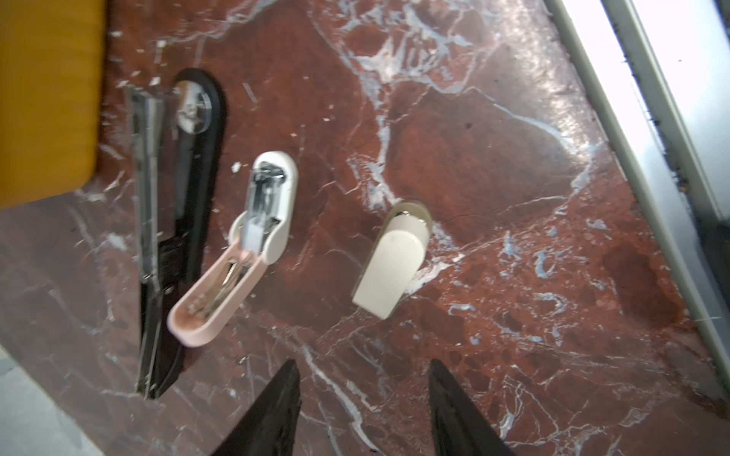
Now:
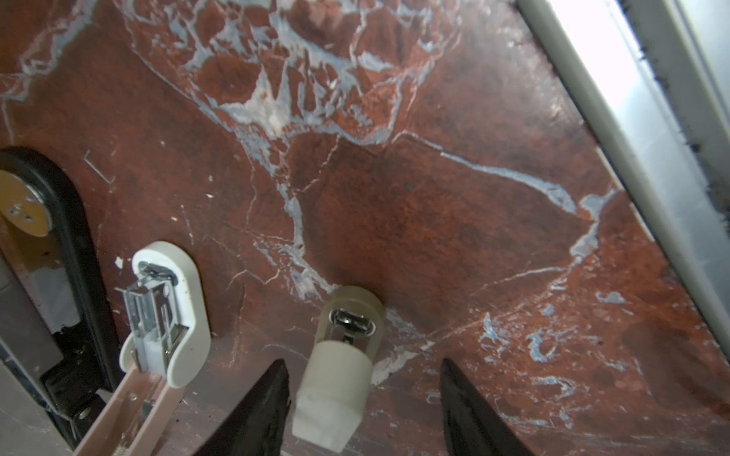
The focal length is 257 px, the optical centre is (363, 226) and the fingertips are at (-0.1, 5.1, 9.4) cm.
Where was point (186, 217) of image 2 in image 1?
[303, 135]
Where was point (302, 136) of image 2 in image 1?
[405, 83]
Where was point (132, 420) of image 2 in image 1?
[224, 287]
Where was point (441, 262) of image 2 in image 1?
[481, 185]
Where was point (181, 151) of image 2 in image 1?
[317, 85]
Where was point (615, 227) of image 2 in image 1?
[602, 168]
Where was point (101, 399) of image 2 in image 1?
[180, 284]
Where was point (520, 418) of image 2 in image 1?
[521, 334]
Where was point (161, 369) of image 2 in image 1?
[256, 247]
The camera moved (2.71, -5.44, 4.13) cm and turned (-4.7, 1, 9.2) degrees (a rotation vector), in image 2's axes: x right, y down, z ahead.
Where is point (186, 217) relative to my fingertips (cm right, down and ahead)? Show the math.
In image 1: (303, 135)
Lens distortion: small
Corrected for the turn = (303, 135) rotated by (4.7, -1, -9.2) degrees = (280, 122)
Shift in y = 122 - 217 = -95 px
Pixels from centre = 122 - 226 = -104 px
Depth = (focal length * move down - pixels from centre * move ahead) / shift = (257 * (-5.44) - (-104) * 4.13) / (-95) = (-1398.08 - (-429.52)) / (-95) = -968.56 / (-95) = 10.2 cm
Right of the camera = (x - centre x) * depth / focal length = (186 - 363) * 10.2 / 257 = -7.0 cm
Down from the camera = (y - centre y) * depth / focal length = (217 - 226) * 10.2 / 257 = -0.4 cm
From the fingertips = (right, down, depth) - fingertips = (-7.0, -0.4, 10.2) - (-0.1, 5.1, 9.4) = (-6.9, -5.5, 0.8) cm
If I closed now, would that point be between the fingertips? no
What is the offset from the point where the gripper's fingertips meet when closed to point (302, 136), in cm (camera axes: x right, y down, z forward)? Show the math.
In image 1: (405, 83)
Lens distortion: small, but non-square pixels can throw off triangulation
Depth ~ 8.6 cm
Right of the camera ~ -2.0 cm
Down from the camera ~ -2.8 cm
From the fingertips = (right, down, depth) - fingertips = (-2.0, -2.8, 8.6) - (-0.1, 5.1, 9.4) = (-1.9, -7.9, -0.8) cm
If I closed now, would that point be between the fingertips? no
